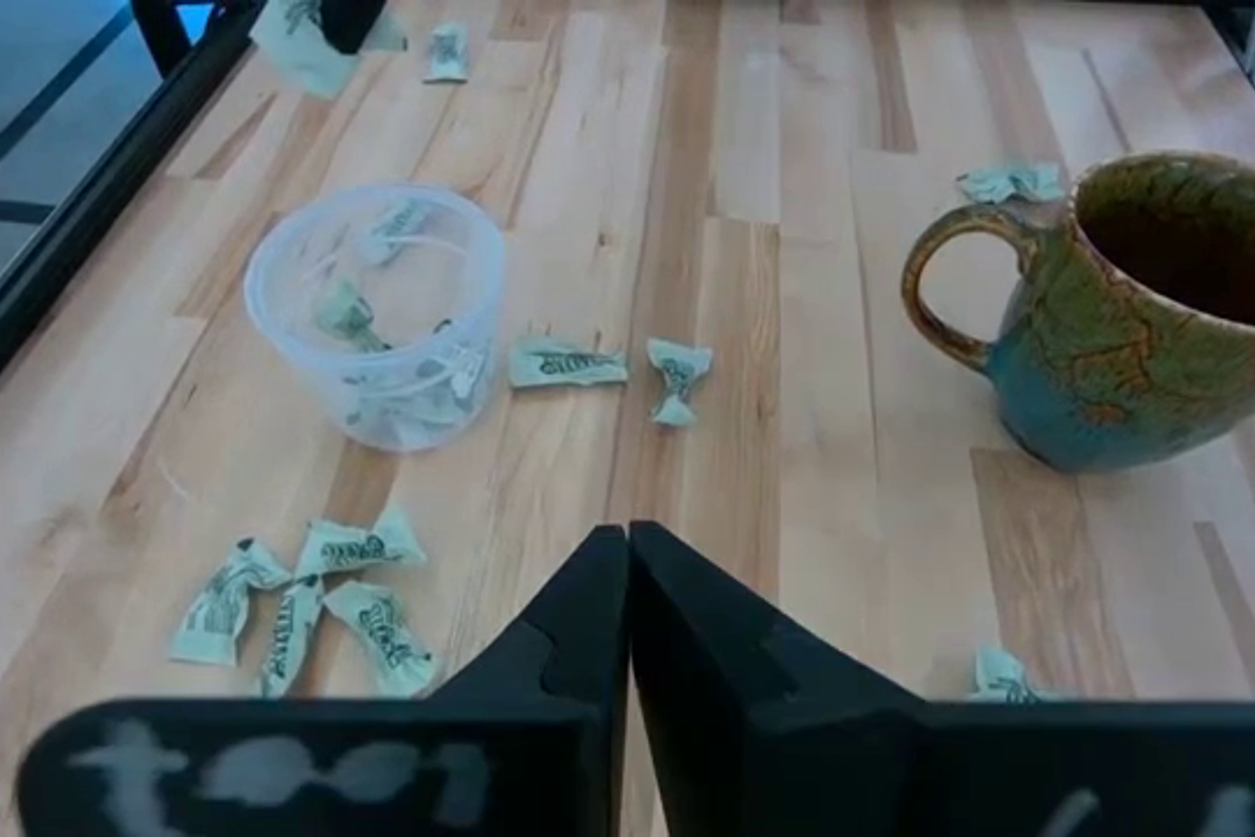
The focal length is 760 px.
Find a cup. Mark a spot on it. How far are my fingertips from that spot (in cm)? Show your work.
Where the fingertips would meet: at (635, 558), depth ≈ 11.0 cm
Cup: at (377, 266), depth ≈ 36.1 cm
Forward = object depth − fingertip depth = 36.1 − 11.0 = 25.1 cm
Right of the fingertips ≈ -10.0 cm
Down from the fingertips ≈ -9.6 cm
Total distance = √(forward² + right² + down²) = √(25.1² + (-10.0)² + (-9.6)²) = 28.7 cm
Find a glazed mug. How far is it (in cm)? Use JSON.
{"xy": [1146, 349], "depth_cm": 26.2}
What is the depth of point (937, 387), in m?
0.369
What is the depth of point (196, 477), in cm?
34.8
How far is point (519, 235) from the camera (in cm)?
43.9
